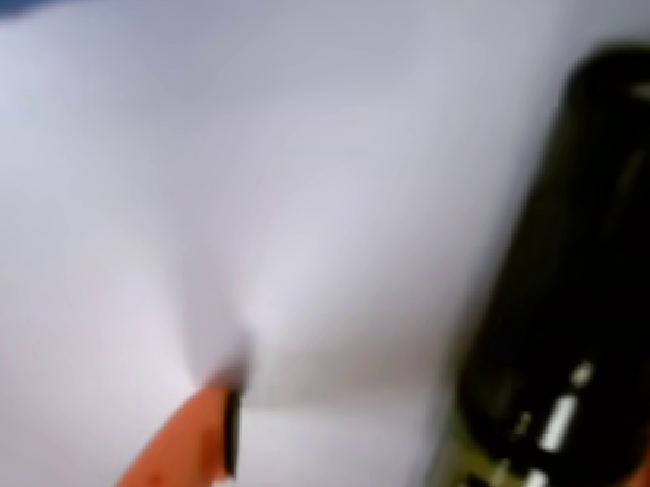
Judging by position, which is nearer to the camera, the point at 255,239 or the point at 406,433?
the point at 255,239

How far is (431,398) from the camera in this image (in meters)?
0.068

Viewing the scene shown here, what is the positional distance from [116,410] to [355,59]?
0.187ft

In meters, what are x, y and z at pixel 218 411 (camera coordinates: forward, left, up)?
(0.065, 0.014, -0.023)

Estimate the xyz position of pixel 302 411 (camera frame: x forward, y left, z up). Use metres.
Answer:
(0.070, 0.003, -0.024)

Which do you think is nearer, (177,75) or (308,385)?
(177,75)

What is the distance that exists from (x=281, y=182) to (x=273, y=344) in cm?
2.3

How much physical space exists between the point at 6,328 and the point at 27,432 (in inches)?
0.87

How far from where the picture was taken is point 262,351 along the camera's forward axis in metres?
0.063

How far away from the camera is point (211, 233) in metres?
0.052

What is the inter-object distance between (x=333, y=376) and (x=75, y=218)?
3.7cm

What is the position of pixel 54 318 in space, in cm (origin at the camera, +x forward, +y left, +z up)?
(5.8, 3.3, -0.9)

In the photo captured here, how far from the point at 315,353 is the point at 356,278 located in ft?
0.043

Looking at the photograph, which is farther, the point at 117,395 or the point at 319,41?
the point at 117,395

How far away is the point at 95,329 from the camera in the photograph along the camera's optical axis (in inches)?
2.35

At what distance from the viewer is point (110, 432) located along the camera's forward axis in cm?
7.2

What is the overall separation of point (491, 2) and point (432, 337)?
0.120 ft

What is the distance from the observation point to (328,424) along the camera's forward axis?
71 mm

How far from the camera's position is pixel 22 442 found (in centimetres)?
7.2

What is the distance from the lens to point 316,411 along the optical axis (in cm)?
7.0

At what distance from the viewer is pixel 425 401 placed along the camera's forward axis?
0.069 m
